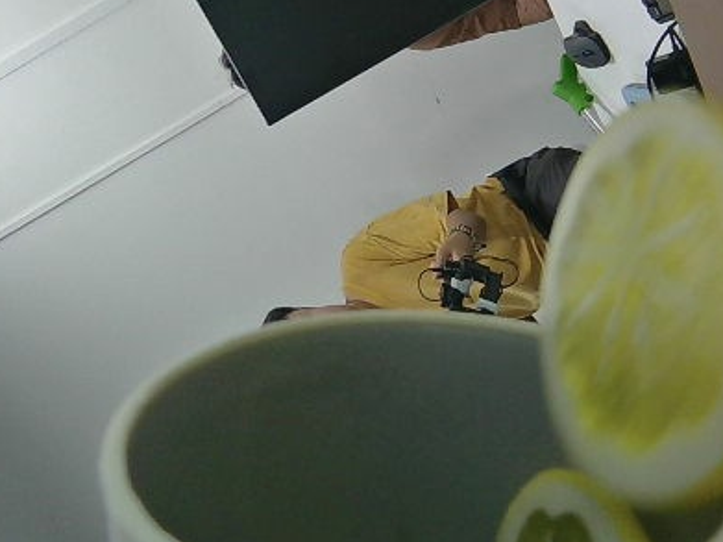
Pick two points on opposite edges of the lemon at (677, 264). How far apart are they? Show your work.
True span ≈ 6.2 cm
Endpoints: (677, 95), (677, 505)
Span in the image = 505 - 95 = 410 px
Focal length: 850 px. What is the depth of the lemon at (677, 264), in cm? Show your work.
Depth = focal length · true span / span in the image = 850 · 6.2 / 410 = 12.9 cm
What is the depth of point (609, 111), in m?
1.47
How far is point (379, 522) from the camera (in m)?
0.16
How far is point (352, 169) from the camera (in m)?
2.85
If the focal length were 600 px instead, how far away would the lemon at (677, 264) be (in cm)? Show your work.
Depth = focal length · true span / span in the image = 600 · 6.2 / 410 = 9.1 cm
